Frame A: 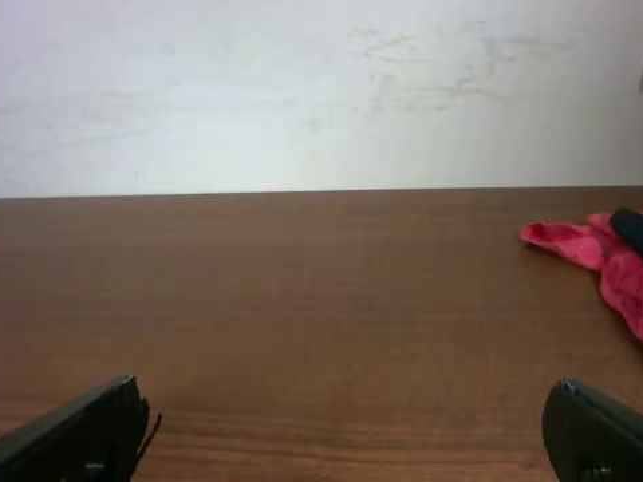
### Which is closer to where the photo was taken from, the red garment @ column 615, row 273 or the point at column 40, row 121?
The nearer to the camera, of the red garment @ column 615, row 273 and the point at column 40, row 121, is the red garment @ column 615, row 273.

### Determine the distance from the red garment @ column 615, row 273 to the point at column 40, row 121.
Taking depth into account, the red garment @ column 615, row 273 and the point at column 40, row 121 are 72.1 cm apart.

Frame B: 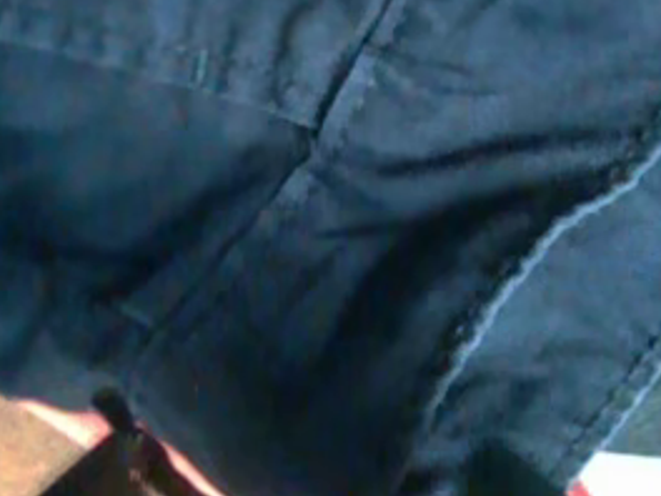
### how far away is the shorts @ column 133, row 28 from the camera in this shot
The z-distance from the camera to the shorts @ column 133, row 28 is 11.2 cm.

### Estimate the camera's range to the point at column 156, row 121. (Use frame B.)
The camera is separated from the point at column 156, row 121 by 11.8 cm.

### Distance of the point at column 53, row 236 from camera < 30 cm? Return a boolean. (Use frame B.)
True

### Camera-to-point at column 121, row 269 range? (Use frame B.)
The point at column 121, row 269 appears at a camera distance of 12.3 cm.

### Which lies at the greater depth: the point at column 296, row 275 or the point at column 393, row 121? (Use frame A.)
Between the point at column 296, row 275 and the point at column 393, row 121, the one lying at greater depth is the point at column 393, row 121.

